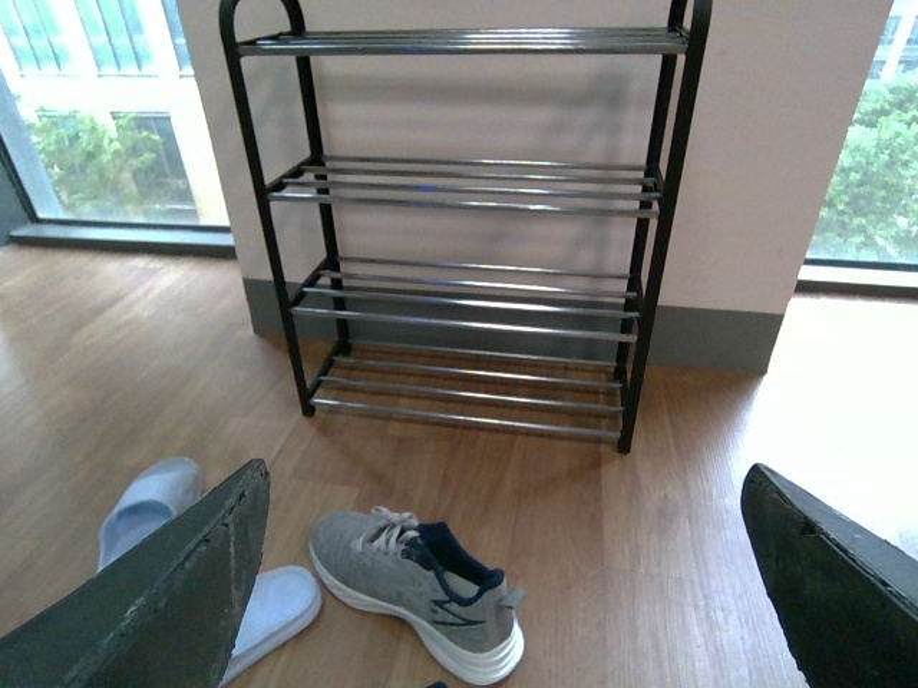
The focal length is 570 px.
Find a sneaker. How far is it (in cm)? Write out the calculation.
Position in the image: (383, 562)
Opposite edges: (325, 517), (523, 647)
Apparent size = sqrt((523 - 325)^2 + (647 - 517)^2) = 237 px
True size: about 25.6 cm
Distance from the camera = focal length * true size / apparent size = 570 * 25.6 / 237 = 61.6 cm
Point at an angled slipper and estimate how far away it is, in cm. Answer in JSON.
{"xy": [167, 488], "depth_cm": 66.5}
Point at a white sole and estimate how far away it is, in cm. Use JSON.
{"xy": [476, 667], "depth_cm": 55.6}
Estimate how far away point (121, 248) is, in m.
1.500
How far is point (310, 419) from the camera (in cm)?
91.3
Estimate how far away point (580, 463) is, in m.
0.819
